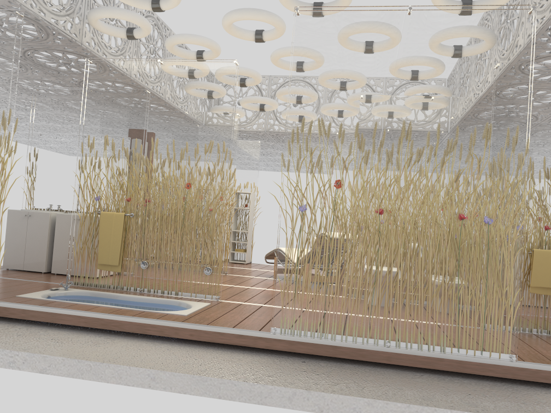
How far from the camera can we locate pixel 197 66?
5.33 m

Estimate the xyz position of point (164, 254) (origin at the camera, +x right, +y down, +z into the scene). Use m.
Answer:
(-1.21, 0.52, 5.29)

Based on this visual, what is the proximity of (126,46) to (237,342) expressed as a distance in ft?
15.6

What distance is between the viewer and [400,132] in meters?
3.68

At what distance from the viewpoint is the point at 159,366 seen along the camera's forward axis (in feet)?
10.9

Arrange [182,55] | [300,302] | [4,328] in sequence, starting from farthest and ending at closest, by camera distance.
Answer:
[182,55], [4,328], [300,302]

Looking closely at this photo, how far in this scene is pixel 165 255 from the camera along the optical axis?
17.4 ft

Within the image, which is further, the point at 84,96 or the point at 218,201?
the point at 84,96

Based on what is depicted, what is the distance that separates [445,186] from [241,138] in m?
8.07

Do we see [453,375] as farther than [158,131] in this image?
No

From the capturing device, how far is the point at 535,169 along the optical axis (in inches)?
184

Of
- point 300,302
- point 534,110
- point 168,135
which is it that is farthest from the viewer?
point 168,135

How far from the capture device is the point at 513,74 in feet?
11.7

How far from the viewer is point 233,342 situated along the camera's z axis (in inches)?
152

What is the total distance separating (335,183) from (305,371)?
55.4 inches

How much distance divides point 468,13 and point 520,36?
16.0 inches

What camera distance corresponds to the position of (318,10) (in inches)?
151

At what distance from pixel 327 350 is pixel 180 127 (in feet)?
9.63

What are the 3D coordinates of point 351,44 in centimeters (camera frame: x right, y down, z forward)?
(59, -126, 378)

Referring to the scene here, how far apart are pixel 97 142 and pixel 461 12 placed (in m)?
3.96

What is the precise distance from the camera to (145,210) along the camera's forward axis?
5.36 meters

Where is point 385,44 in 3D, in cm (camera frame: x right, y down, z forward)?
(84, -125, 373)

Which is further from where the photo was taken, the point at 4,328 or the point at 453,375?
the point at 4,328
